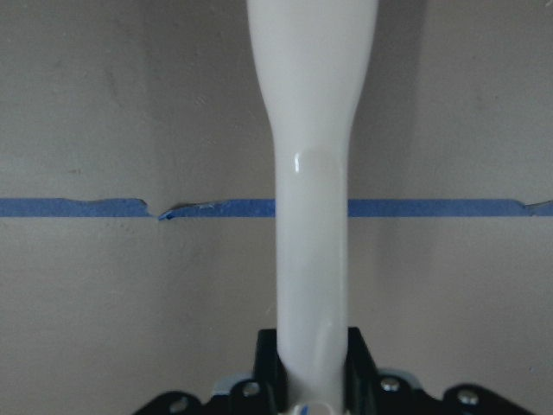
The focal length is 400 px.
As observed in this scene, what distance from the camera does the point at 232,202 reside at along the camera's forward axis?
0.197 meters

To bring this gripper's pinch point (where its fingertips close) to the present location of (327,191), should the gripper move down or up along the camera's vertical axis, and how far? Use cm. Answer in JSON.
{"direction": "up", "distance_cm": 6.3}

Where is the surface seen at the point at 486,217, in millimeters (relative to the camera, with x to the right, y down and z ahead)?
(108, 4, 208)

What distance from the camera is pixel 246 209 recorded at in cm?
19.9

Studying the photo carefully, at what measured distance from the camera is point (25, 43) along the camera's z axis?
0.532 feet

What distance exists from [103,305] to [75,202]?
0.062 meters

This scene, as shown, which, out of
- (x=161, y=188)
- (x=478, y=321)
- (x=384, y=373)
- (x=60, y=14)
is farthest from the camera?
(x=478, y=321)

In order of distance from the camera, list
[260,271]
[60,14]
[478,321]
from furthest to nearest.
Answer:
[478,321], [260,271], [60,14]

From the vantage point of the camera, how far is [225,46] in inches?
6.57

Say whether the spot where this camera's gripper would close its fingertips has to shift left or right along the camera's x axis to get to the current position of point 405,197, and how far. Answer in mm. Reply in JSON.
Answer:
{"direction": "right", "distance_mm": 52}

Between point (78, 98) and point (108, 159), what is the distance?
29 millimetres

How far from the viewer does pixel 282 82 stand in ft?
0.425

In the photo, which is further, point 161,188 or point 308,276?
point 161,188

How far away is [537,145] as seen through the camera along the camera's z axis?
0.632ft

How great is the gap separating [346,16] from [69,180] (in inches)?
5.60

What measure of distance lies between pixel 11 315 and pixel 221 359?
0.118 metres

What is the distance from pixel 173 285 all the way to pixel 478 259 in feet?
0.545

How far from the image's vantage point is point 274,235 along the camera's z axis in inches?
8.10

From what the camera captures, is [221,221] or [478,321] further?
[478,321]

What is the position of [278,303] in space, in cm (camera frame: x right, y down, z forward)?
(0.0, 3.3, 13.9)

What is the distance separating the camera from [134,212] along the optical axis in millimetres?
196

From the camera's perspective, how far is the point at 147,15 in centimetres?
16.0

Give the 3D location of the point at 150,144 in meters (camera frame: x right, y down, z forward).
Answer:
(-0.058, -0.029, 0.183)

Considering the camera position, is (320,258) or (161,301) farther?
(161,301)

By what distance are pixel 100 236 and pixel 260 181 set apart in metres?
0.085

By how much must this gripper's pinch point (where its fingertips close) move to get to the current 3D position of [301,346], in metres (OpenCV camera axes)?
(-0.004, -0.012, -0.027)

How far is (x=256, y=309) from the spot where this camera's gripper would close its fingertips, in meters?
0.069
